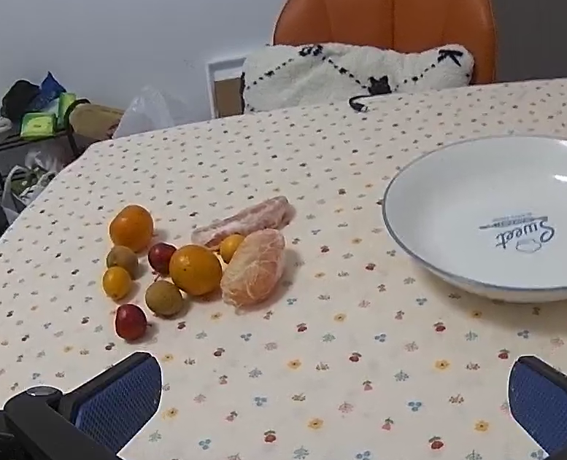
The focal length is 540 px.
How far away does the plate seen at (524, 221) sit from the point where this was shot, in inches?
15.1 in
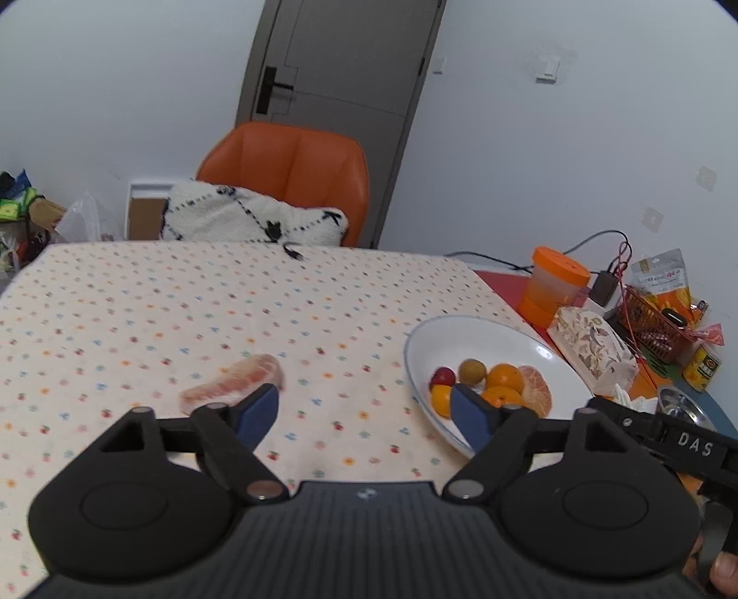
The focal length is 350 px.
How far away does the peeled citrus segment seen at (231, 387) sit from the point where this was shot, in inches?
8.9 in
